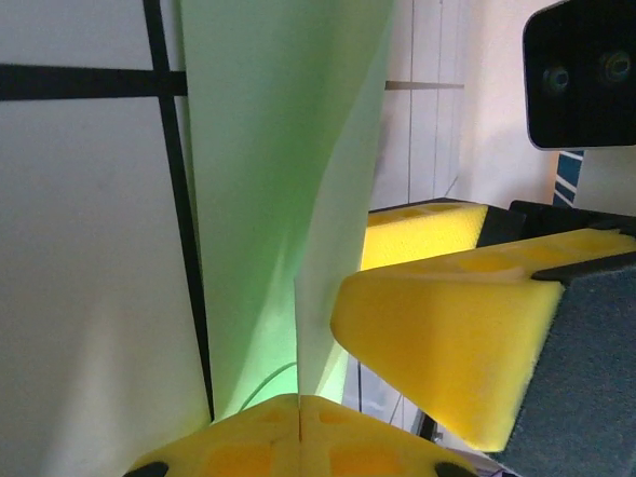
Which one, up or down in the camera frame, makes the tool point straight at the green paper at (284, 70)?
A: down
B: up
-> B
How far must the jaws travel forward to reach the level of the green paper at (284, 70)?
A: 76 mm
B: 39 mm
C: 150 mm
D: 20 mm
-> B
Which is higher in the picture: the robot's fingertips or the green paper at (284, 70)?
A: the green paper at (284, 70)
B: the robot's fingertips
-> A
